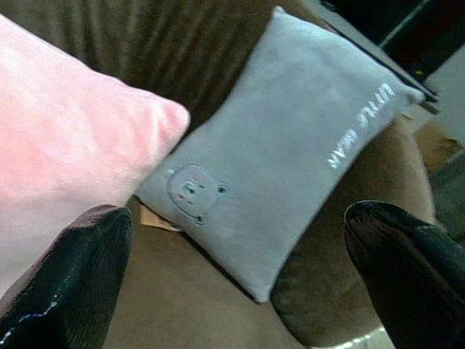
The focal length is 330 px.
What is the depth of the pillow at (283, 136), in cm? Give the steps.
Actual span: about 39.1 cm
Edges: (201, 245), (353, 46)
Span in pixels = sqrt((353 - 201)^2 + (245 - 46)^2) = 250 px
Distance = focal length * actual span / span in pixels = 330 * 39.1 / 250 = 51.6 cm
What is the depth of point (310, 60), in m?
0.488
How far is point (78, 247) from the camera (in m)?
0.069
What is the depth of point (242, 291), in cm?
53.1
